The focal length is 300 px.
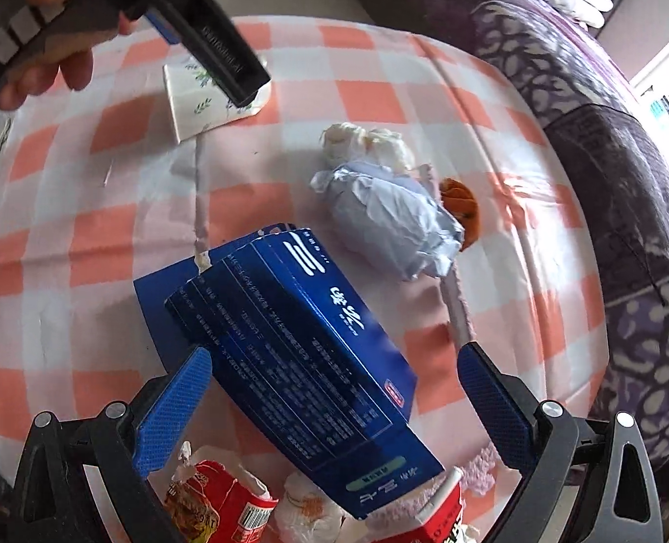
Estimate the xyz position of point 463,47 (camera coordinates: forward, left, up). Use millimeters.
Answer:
(417, -244, 424)

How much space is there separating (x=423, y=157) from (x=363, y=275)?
0.12 metres

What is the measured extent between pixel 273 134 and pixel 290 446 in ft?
0.72

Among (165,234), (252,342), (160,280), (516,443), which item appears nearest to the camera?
(516,443)

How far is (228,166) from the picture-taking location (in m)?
0.21

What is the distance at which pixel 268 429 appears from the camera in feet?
0.42

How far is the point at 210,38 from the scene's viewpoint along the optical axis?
100 millimetres

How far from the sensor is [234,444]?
16.4 centimetres

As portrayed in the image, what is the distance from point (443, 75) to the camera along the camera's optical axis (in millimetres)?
278

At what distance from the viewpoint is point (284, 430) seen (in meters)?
0.13

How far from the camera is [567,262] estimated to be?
0.26m

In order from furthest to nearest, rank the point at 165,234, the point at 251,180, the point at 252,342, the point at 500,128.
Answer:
the point at 500,128 > the point at 251,180 > the point at 165,234 > the point at 252,342

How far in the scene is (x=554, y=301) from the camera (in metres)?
0.24

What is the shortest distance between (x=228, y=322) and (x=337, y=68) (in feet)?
0.86

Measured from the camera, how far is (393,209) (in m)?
0.17

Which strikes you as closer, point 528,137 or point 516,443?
point 516,443

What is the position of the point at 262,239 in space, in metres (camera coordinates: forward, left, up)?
(0.137, 0.033, 0.015)

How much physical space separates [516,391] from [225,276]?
124mm

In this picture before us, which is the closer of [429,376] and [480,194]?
[429,376]

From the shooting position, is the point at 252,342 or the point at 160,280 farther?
the point at 160,280

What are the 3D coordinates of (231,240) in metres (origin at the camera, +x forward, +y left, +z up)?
(0.196, 0.070, 0.021)

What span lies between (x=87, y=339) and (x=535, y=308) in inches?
14.23

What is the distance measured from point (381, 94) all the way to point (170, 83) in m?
0.19
